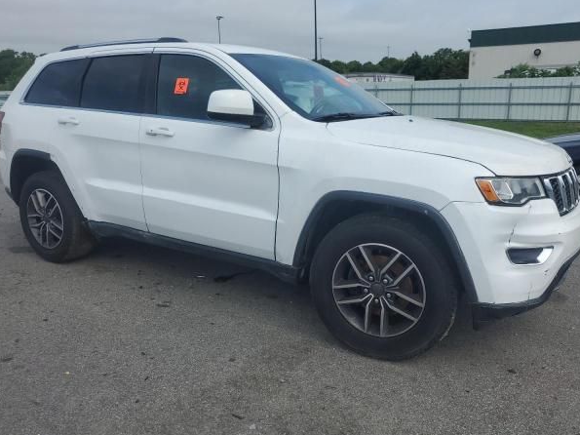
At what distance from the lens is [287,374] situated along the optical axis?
3218mm

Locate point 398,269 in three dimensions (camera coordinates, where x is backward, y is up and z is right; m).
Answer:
(-3.21, -0.30, 0.62)

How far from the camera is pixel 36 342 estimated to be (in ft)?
11.9

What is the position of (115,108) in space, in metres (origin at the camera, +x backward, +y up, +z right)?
(-4.40, 0.85, -1.36)

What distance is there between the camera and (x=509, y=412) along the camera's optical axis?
9.35 feet

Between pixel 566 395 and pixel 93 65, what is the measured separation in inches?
165

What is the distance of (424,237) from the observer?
3103mm

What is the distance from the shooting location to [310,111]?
3.66m

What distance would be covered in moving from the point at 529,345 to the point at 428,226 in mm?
1117

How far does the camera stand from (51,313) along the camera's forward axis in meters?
4.08

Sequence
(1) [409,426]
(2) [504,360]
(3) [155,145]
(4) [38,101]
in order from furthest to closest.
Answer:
(4) [38,101], (3) [155,145], (2) [504,360], (1) [409,426]

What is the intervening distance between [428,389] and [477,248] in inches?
32.4

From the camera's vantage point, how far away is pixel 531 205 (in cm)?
292

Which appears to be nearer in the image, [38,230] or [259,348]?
[259,348]

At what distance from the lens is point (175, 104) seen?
160 inches

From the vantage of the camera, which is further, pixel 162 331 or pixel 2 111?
pixel 2 111

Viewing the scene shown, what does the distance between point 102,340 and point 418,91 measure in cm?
2501

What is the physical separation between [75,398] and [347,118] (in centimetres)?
234

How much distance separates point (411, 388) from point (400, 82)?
2562 cm

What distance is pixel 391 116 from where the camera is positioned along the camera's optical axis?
4161 mm

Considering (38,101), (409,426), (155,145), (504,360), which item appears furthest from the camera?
(38,101)

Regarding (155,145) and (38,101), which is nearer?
(155,145)

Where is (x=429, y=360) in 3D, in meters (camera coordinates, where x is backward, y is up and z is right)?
(-3.37, -0.86, 0.84)
